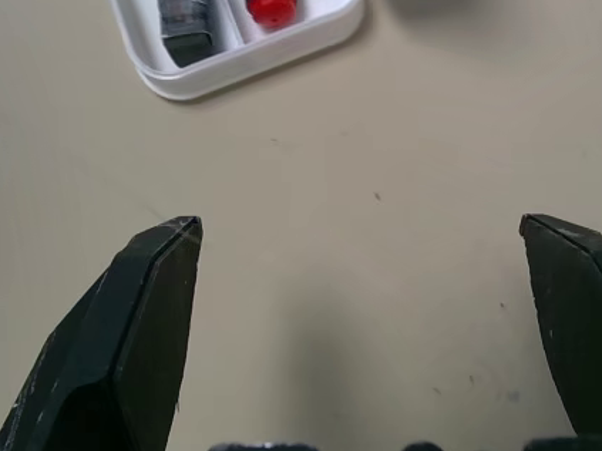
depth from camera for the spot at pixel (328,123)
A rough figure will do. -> 193 mm.
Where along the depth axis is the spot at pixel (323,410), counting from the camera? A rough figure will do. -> 172 mm.
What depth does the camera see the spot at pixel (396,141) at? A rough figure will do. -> 189 mm.
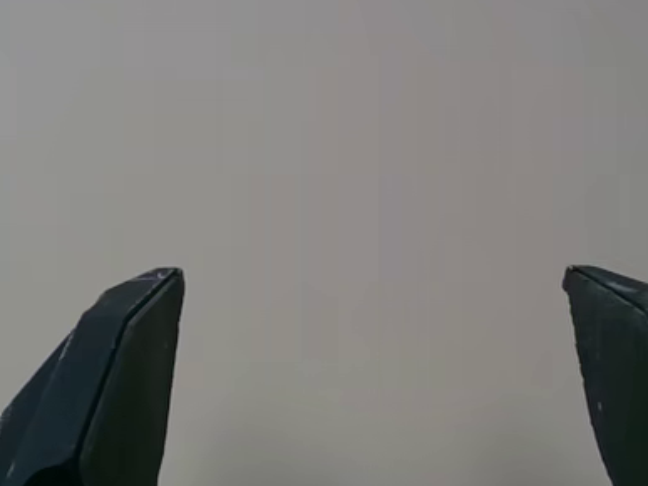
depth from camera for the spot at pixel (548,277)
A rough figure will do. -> 252 mm.
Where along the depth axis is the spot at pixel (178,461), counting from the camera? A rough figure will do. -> 183 mm.
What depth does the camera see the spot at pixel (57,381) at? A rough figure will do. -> 84 mm.
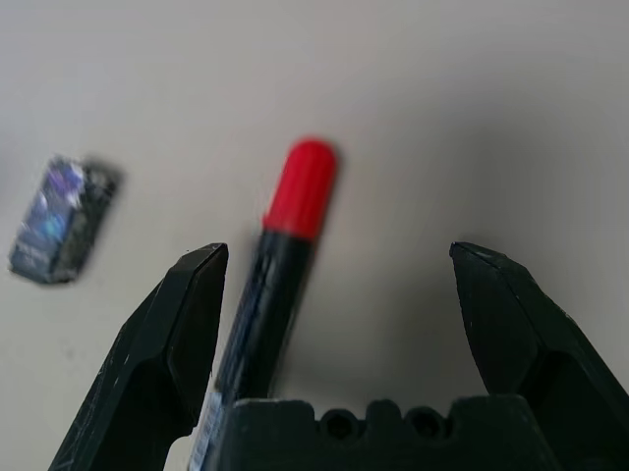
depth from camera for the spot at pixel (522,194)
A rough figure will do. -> 130 mm.
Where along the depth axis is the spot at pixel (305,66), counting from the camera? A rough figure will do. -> 142 mm.
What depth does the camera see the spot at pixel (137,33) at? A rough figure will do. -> 150 mm.
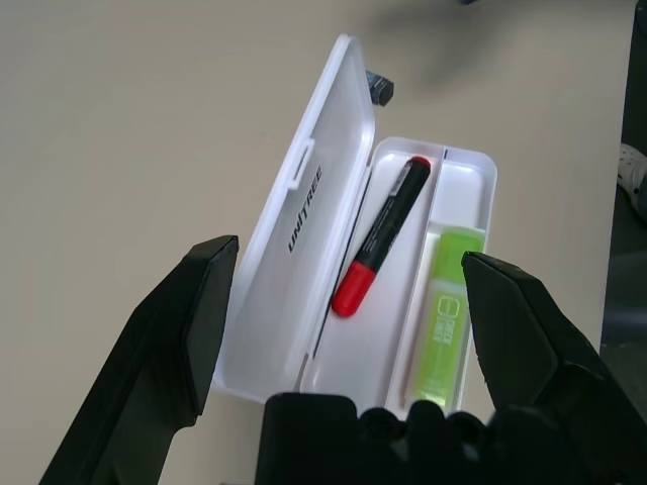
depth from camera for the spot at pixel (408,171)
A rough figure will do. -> 275 mm.
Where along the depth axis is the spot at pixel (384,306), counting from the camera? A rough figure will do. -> 248 mm.
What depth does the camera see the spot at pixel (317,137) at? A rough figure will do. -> 218 mm.
